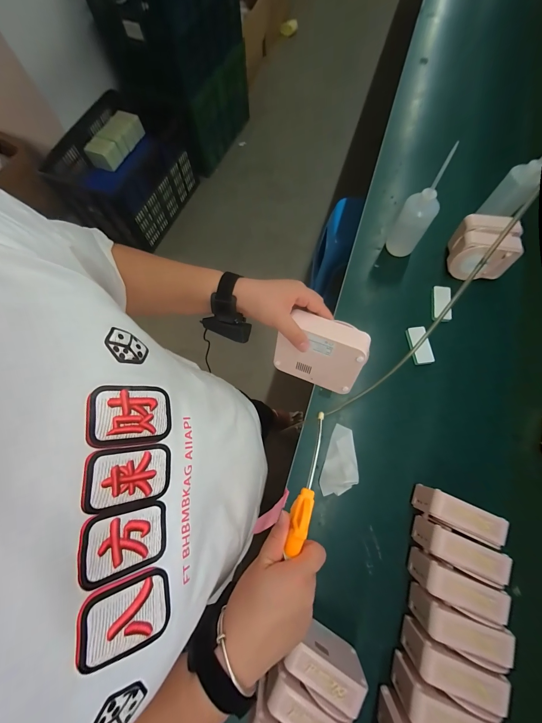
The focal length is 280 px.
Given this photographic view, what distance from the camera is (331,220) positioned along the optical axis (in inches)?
47.68

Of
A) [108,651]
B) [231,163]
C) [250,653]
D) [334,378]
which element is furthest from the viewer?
[231,163]

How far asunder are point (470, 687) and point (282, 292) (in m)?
0.637

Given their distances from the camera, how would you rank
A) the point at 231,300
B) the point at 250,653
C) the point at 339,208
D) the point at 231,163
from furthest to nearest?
the point at 231,163, the point at 339,208, the point at 231,300, the point at 250,653

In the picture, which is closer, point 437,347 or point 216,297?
point 216,297

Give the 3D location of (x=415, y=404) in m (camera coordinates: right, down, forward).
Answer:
(0.352, 0.104, 0.679)

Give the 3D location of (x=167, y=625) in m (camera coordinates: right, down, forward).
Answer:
(-0.070, 0.179, 0.189)

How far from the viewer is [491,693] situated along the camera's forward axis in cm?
40.2

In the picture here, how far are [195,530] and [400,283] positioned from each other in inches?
29.13

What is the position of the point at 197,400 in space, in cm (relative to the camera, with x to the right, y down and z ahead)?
(-7.0, 3.7, 26.4)

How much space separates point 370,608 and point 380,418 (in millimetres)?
372

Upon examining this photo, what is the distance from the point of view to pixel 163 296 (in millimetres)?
382

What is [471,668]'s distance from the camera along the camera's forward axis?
41.6 centimetres

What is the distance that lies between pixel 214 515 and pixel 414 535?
0.467 m

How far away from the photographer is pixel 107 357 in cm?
19.9

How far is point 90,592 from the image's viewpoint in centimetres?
16.6

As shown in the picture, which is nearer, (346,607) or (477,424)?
(346,607)

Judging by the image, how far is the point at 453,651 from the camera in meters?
0.425

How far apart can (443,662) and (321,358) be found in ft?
1.611

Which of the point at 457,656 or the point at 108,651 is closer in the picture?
the point at 108,651

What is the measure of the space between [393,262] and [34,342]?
0.781 meters

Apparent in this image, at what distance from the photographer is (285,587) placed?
0.269 meters

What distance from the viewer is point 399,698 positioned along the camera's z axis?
17.54 inches
